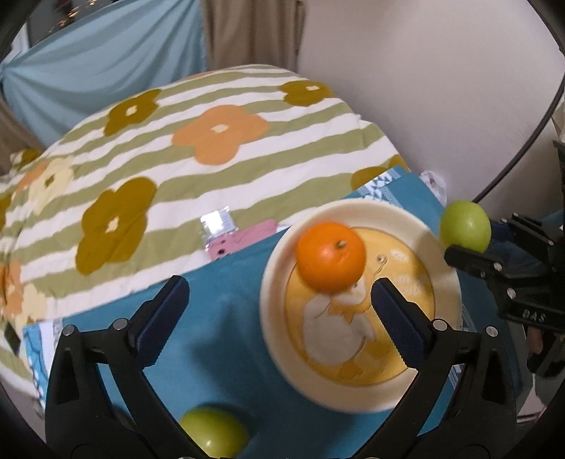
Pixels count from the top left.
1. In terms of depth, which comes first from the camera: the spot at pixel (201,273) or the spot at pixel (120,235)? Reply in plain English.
The spot at pixel (201,273) is nearer the lens.
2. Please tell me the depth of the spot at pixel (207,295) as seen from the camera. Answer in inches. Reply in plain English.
The spot at pixel (207,295) sits about 7.3 inches away.
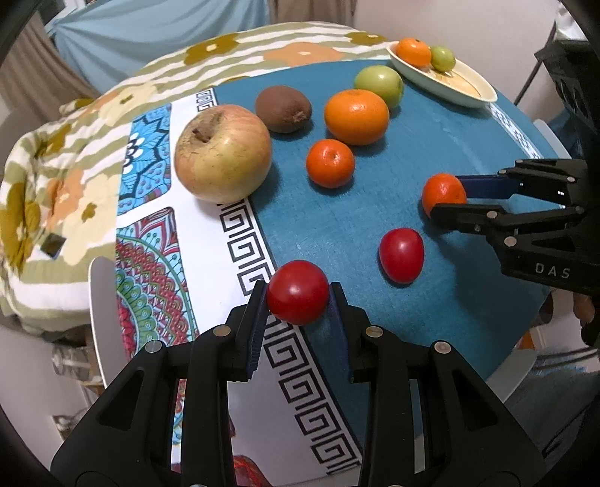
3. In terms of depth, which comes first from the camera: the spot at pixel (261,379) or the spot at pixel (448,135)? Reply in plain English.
The spot at pixel (261,379) is nearer the lens.
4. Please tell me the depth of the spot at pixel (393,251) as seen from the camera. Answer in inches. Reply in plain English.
The spot at pixel (393,251) sits about 5.1 inches away.
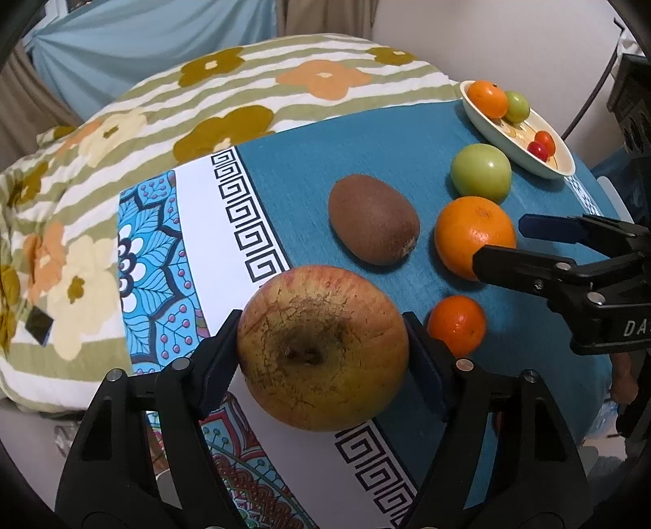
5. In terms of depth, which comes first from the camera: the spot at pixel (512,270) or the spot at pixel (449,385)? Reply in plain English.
The spot at pixel (449,385) is nearer the lens.
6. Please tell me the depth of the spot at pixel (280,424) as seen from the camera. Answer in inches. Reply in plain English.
The spot at pixel (280,424) sits about 4.4 inches away.
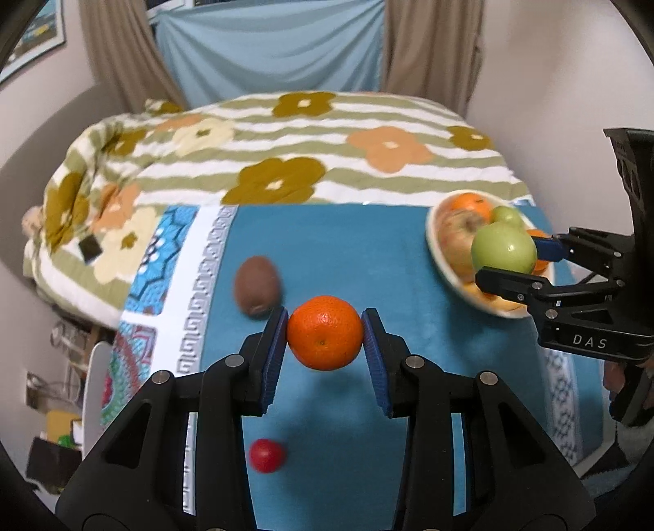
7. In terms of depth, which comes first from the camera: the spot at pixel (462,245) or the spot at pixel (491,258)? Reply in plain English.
The spot at pixel (491,258) is nearer the lens.
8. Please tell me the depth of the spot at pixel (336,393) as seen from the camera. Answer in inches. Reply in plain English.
The spot at pixel (336,393) sits about 8.0 inches away.
